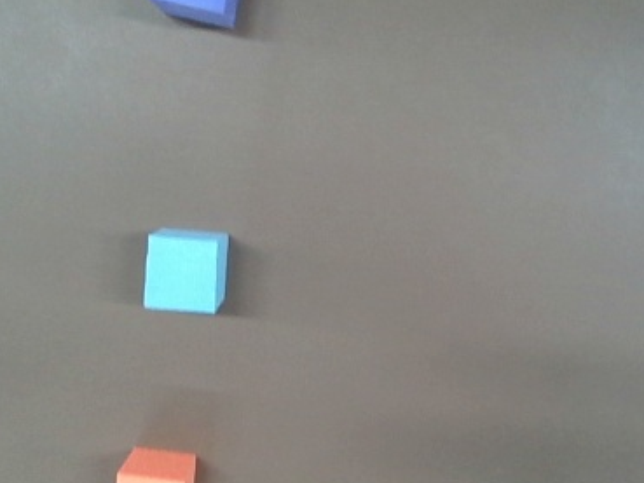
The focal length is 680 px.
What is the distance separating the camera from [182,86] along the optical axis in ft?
1.950

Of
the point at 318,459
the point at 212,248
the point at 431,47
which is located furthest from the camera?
the point at 318,459

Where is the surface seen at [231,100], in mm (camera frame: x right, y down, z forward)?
(-78, -121, 596)

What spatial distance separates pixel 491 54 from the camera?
23.38 inches

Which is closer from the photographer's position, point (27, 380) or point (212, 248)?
point (212, 248)

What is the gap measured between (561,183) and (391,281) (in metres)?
0.174

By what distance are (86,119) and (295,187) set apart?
19.1 cm

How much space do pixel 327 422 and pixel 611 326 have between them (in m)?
0.281

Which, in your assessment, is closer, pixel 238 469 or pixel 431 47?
pixel 431 47

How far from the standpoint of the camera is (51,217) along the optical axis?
1.990 ft

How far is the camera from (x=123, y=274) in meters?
0.614

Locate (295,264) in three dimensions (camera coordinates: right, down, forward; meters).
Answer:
(-0.024, 0.021, 0.614)

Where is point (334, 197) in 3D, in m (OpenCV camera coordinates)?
(0.011, -0.038, 0.607)

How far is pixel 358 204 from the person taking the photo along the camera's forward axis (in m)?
0.608

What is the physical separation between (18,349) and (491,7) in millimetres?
521

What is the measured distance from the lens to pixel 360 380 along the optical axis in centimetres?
62.6

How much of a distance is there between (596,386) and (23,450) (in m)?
0.551

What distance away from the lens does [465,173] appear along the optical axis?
605 mm

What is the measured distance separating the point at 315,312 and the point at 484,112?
0.232 m

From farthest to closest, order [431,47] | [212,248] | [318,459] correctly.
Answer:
[318,459] > [431,47] > [212,248]

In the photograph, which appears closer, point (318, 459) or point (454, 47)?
point (454, 47)

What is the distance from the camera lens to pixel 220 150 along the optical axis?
602 mm

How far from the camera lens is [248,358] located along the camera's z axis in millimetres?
623
